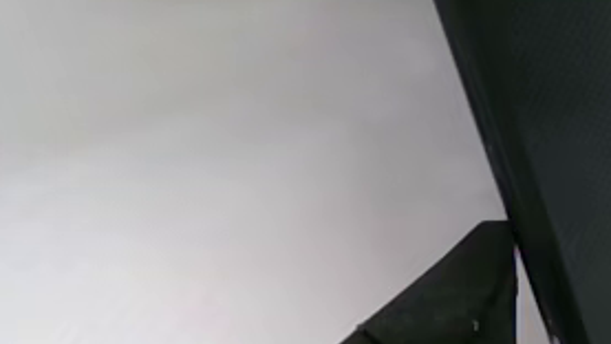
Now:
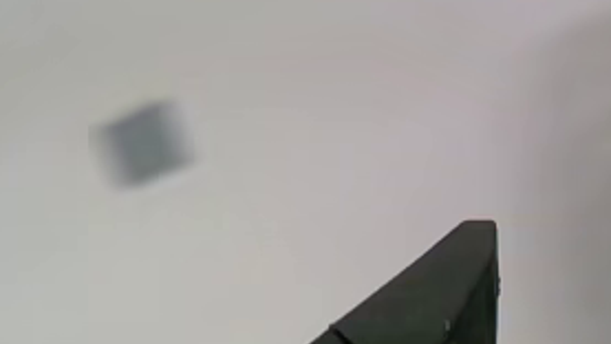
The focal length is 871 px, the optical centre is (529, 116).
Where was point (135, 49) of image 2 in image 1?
out of view
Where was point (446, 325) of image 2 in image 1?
on the gripper
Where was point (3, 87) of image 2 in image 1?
out of view
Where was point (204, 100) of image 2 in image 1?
out of view
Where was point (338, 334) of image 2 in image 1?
on the gripper
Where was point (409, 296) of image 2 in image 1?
on the gripper
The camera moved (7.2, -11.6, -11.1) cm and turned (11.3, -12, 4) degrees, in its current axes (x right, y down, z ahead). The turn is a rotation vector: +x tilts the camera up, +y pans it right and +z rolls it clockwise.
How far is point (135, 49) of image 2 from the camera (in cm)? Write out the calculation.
In image 1: out of view, so can't triangulate
Estimated depth ≈ 27.8 cm
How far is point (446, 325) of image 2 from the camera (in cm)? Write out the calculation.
In image 1: it moves with the camera, so can't triangulate
Estimated depth ≈ 7.4 cm
